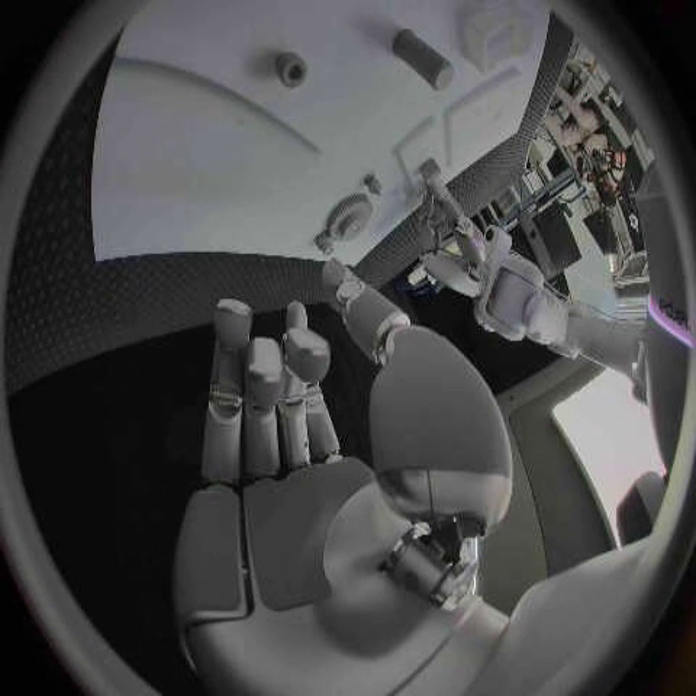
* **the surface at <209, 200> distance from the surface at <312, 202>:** 9.8 centimeters
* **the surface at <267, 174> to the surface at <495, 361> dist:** 288.8 centimeters
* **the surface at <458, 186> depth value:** 29.8 centimeters
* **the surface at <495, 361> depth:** 211.9 centimeters
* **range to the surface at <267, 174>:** 11.7 centimeters
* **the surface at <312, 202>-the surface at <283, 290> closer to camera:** The surface at <312, 202>
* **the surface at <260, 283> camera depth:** 24.8 centimeters
